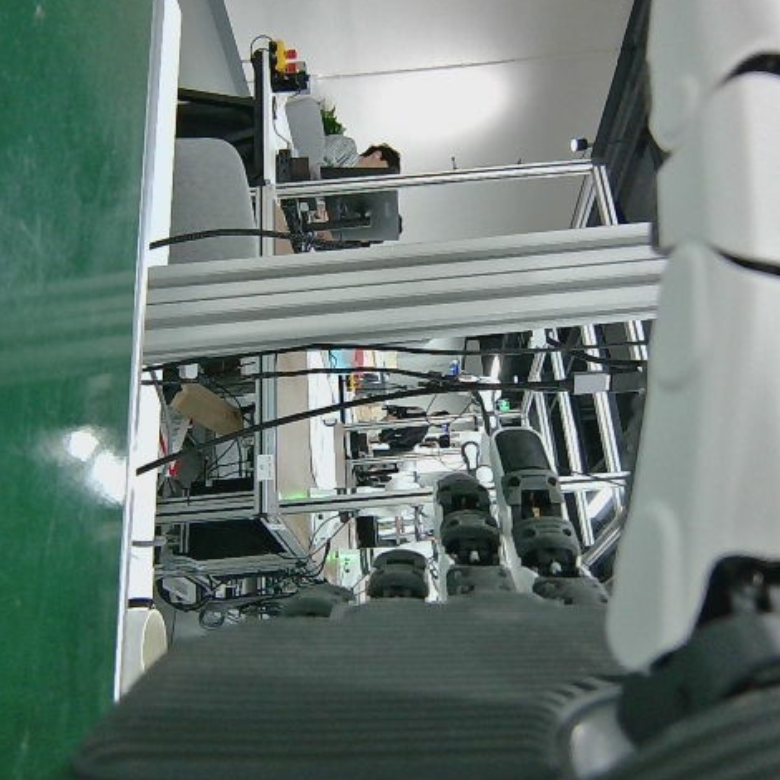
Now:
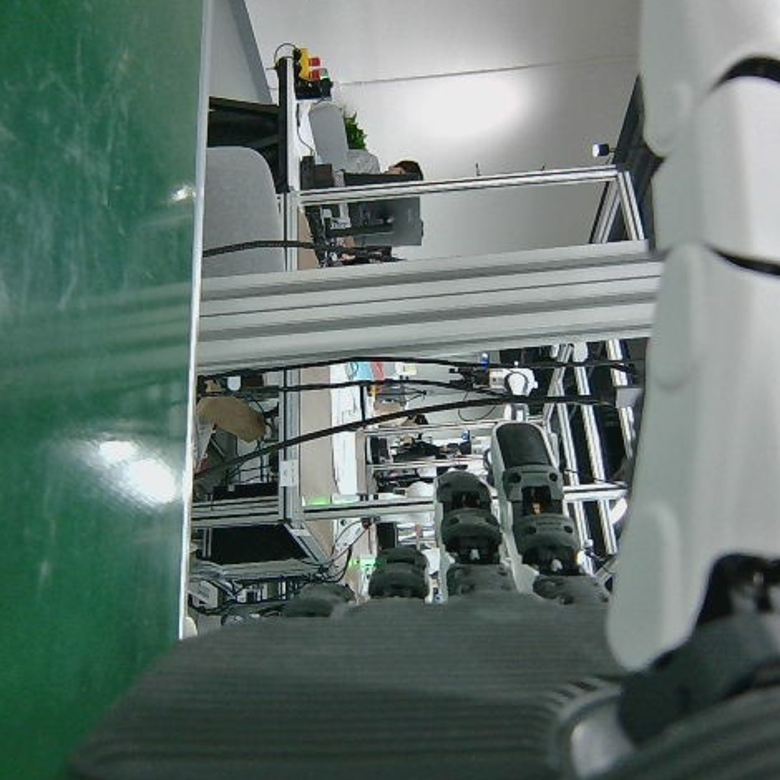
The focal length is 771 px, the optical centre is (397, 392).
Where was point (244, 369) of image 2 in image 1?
[209, 361]
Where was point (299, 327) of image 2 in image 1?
[264, 319]
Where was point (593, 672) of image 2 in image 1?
on the gripper
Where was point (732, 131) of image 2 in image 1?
moved
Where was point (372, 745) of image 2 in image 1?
on the gripper
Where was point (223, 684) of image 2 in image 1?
on the gripper
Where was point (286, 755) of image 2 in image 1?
on the gripper
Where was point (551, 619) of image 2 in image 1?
on the gripper
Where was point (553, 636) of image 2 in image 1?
on the gripper
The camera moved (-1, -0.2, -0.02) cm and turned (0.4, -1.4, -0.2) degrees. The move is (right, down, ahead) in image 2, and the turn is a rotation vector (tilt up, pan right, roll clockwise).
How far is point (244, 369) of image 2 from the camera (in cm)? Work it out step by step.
Match in image 1: (209, 361)
Lens distortion: small
Corrected for the turn = (209, 361) rotated by (-0.4, 1.4, 0.2) degrees = (229, 366)
Parallax in x = 229 - 244 = -15 px
Pixels from centre = 229 - 397 = -168 px
Depth = (focal length * move right - pixels from centre * move ahead) / parallax = (771 * (-1) - (-168) * (-0.02)) / (-15) = (-771 - 3.36) / (-15) = -774.36 / (-15) = 51.6 cm
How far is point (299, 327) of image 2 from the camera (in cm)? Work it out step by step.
Match in image 1: (264, 319)
Lens distortion: small
Corrected for the turn = (264, 319) rotated by (-0.4, 1.4, 0.2) degrees = (284, 324)
Parallax in x = 284 - 299 = -15 px
Pixels from centre = 284 - 397 = -113 px
Depth = (focal length * move right - pixels from centre * move ahead) / parallax = (771 * (-1) - (-113) * (-0.02)) / (-15) = (-771 - 2.26) / (-15) = -773.26 / (-15) = 51.6 cm
